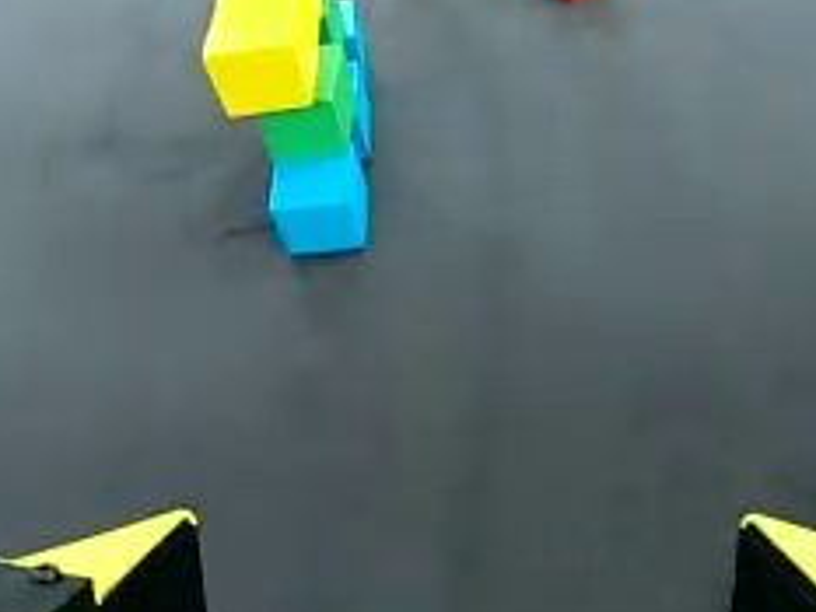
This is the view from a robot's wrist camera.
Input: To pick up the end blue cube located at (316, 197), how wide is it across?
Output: 3.5 cm
